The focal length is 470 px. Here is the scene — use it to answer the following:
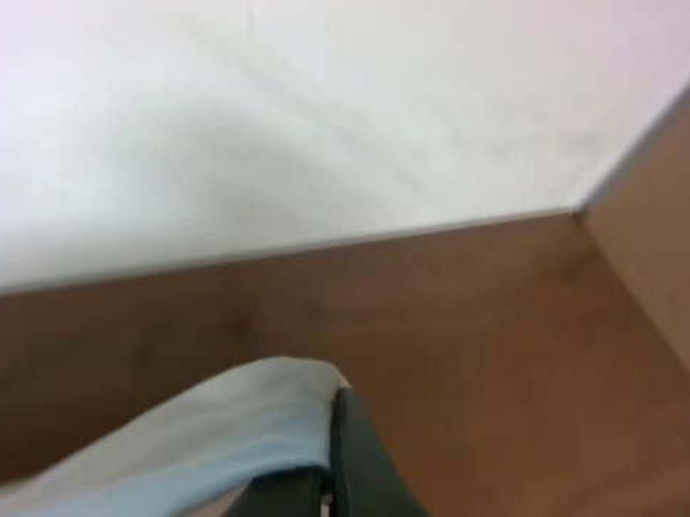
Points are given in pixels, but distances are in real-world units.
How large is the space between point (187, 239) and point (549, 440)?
15.37 inches

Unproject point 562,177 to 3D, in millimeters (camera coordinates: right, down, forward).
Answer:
(258, -96, 561)

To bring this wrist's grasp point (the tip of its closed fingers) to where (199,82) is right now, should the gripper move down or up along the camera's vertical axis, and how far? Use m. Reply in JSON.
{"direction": "up", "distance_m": 0.155}

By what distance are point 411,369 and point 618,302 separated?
28.4 centimetres

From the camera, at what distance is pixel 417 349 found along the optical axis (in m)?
0.469

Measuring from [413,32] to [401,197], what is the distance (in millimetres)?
186

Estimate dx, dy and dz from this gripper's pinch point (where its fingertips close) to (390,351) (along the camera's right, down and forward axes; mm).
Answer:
(48, 57, 368)

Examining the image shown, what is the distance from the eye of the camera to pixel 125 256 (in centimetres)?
43.2

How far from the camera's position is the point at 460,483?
0.402 meters

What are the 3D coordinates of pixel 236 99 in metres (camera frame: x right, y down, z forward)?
(-0.079, -0.115, 0.335)

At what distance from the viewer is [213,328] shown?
44.2 centimetres

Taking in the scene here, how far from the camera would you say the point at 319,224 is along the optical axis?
48.8 centimetres

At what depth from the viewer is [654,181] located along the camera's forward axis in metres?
0.544

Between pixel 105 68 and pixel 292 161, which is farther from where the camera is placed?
pixel 292 161

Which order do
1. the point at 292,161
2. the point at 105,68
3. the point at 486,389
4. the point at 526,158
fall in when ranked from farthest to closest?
the point at 526,158 → the point at 486,389 → the point at 292,161 → the point at 105,68

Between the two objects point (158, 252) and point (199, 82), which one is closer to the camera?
point (199, 82)

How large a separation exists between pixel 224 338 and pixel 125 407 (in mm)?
102

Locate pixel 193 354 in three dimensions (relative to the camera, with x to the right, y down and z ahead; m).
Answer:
(-0.140, 0.088, 0.423)

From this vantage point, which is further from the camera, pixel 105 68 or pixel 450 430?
pixel 450 430

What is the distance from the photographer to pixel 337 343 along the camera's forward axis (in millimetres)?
457

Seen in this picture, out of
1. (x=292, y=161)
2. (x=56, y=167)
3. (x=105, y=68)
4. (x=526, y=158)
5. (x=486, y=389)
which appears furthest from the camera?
(x=526, y=158)

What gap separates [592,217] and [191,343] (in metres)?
0.519

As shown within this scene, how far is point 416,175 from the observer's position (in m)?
0.472

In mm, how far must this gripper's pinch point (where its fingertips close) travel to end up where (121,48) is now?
280

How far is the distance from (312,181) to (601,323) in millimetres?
366

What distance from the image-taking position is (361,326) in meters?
0.473

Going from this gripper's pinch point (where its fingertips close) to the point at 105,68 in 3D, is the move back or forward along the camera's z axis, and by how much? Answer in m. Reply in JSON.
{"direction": "forward", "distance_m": 0.191}
